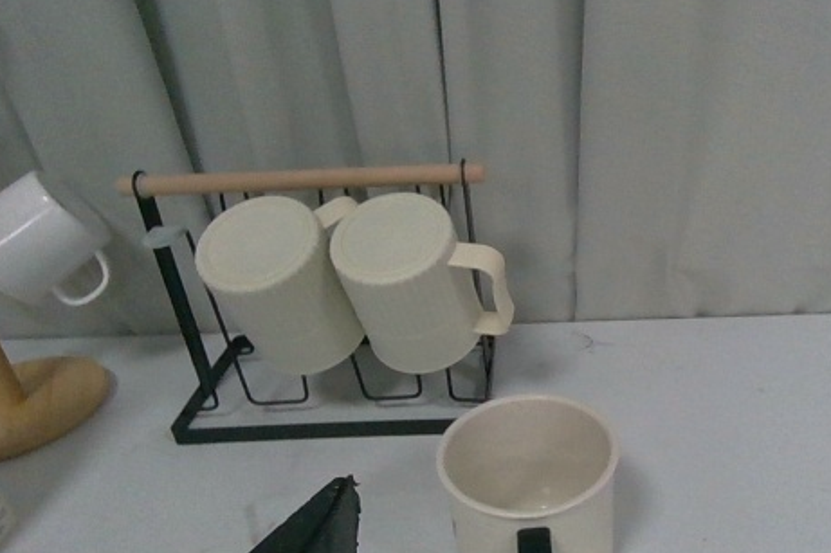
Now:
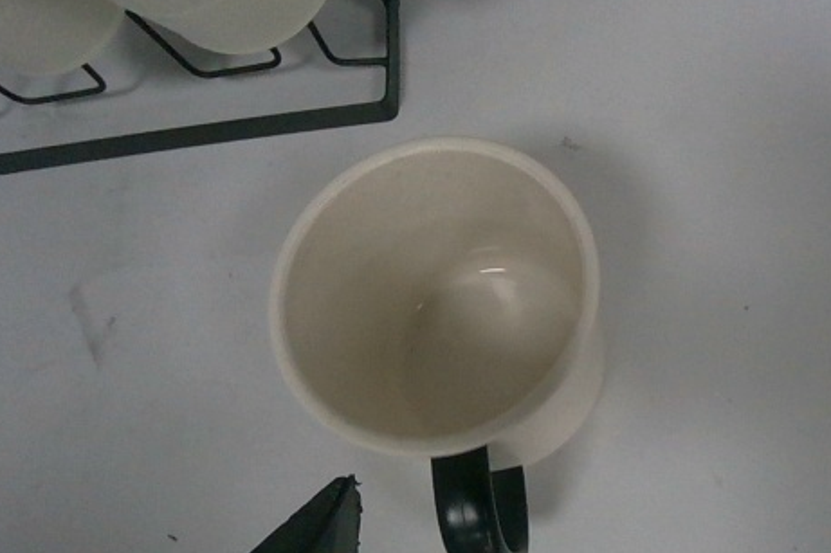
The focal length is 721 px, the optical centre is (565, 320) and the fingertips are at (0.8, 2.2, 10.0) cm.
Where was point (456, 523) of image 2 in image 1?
out of view
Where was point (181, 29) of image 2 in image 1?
[385, 352]
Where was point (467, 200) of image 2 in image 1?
[540, 440]
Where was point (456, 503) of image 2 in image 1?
out of view
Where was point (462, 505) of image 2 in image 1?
out of view
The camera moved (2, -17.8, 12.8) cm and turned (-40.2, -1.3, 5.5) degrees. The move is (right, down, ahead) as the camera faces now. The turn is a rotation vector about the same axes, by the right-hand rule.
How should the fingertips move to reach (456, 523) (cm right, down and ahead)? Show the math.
Match in image 1: out of view, so can't triangulate
Depth ≈ 19.7 cm
Right of the camera = (x - centre x) × depth / focal length = (456 - 565) × 19.7 / 721 = -3.0 cm
Down from the camera = (y - centre y) × depth / focal length = (523 - 320) × 19.7 / 721 = 5.5 cm
Offset = (right, down, depth) - fingertips = (-3.0, 5.5, 19.7) - (0.8, 2.2, 10.0) = (-3.8, 3.3, 9.7) cm
Would closing now pinch that exact spot? no
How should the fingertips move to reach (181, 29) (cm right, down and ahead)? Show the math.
Match in image 1: (385, 352)
Lens distortion: small
Corrected for the turn = (385, 352) rotated by (40.2, 1.3, -5.5) degrees = (336, -210)
Parallax in y = -210 - 29 = -239 px
Pixels from centre = -210 - 320 = -530 px
Depth = (focal length × move down - pixels from centre × move ahead) / parallax = (721 × (-17.8) - (-530) × 12.8) / (-239) = (-12833.8 - (-6784)) / (-239) = -6049.8 / (-239) = 25.3 cm
Right of the camera ≈ -13.7 cm
Down from the camera ≈ -10.3 cm
Offset = (right, down, depth) - fingertips = (-13.7, -10.3, 25.3) - (0.8, 2.2, 10.0) = (-14.5, -12.5, 15.3) cm
Would closing now pinch that exact spot? no
